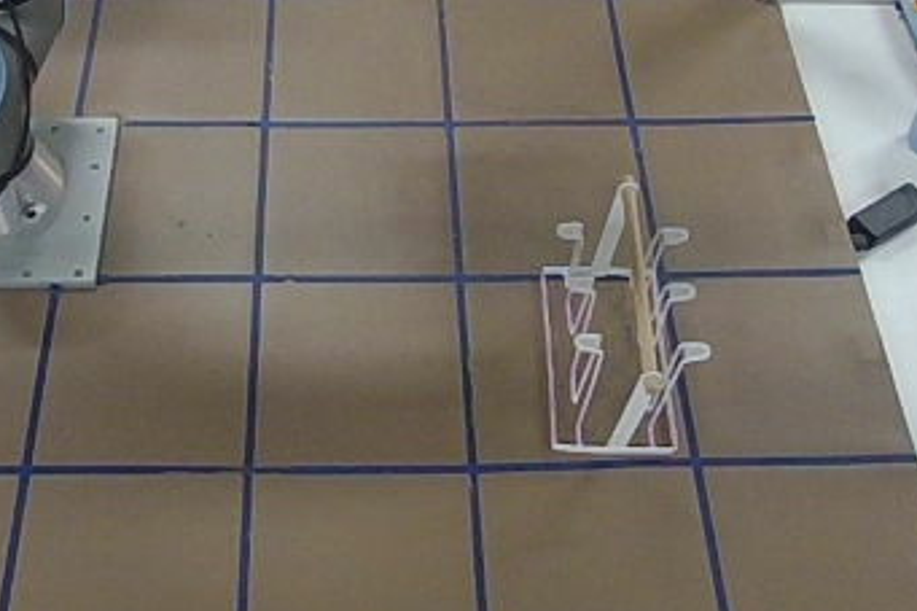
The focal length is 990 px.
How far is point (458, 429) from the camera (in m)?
1.086
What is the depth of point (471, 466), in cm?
106.2
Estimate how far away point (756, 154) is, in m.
1.266
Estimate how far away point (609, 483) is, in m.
1.054
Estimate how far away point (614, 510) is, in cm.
103.8
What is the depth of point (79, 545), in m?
1.027
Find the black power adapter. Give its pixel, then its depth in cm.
(907, 205), 130.2 cm
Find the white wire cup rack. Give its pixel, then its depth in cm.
(611, 372), 111.7 cm
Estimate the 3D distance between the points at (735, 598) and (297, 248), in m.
0.618
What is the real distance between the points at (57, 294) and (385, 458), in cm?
43.8
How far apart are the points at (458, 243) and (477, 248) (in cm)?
2.4
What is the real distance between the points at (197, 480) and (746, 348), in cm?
63.3
